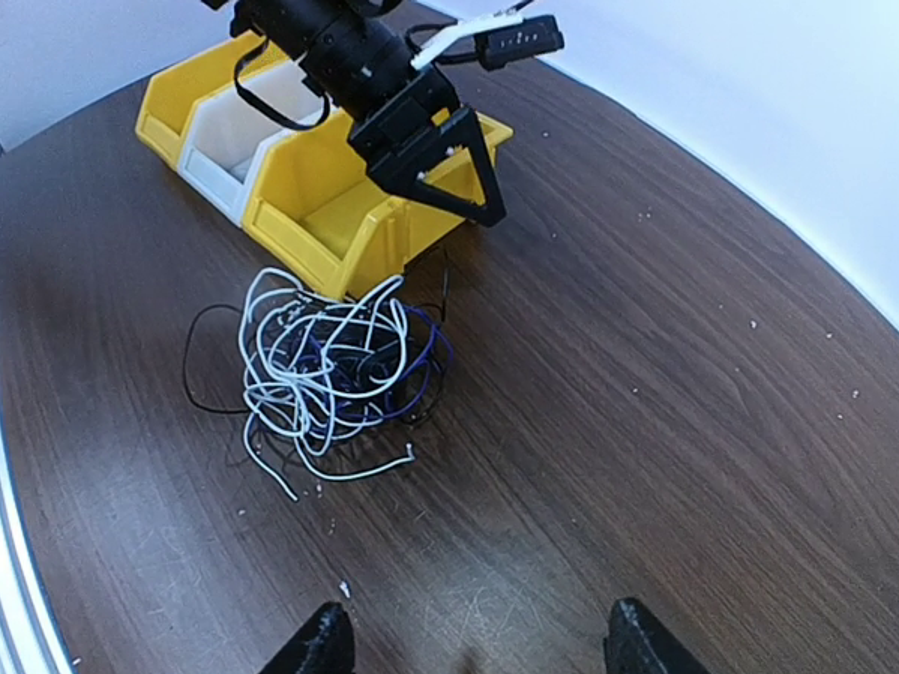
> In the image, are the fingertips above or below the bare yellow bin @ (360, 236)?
Below.
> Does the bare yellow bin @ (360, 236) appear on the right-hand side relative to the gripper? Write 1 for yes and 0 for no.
0
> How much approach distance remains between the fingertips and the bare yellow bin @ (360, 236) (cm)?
About 24 cm.
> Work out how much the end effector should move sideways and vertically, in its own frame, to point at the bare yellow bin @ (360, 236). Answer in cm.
Left: 7 cm, up: 3 cm.
